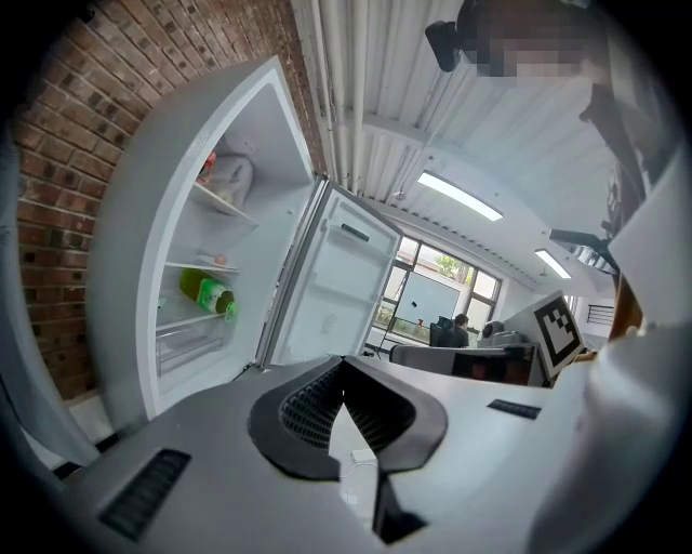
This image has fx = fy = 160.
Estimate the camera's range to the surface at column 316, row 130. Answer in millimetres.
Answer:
1362 millimetres
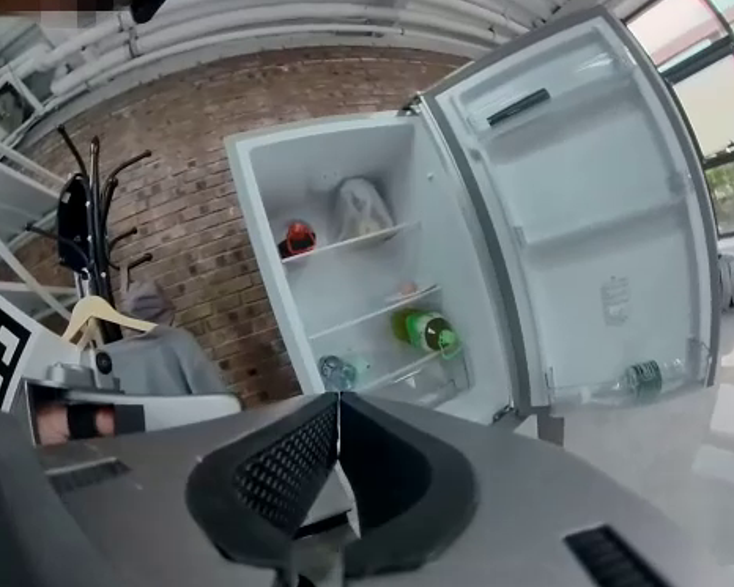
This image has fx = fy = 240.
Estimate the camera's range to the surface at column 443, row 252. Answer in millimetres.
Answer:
629 millimetres
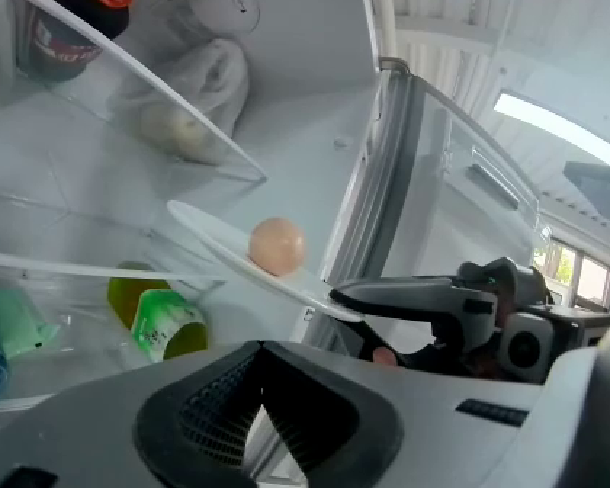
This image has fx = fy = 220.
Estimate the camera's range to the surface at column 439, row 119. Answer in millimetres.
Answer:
323 millimetres
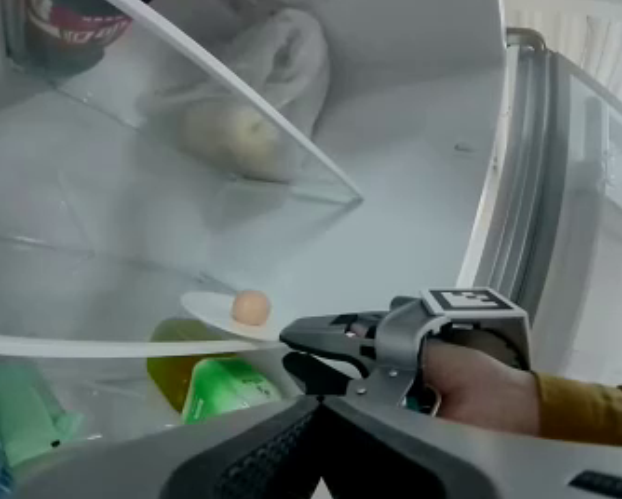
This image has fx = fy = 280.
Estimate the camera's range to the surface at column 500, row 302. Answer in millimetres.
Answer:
177 millimetres
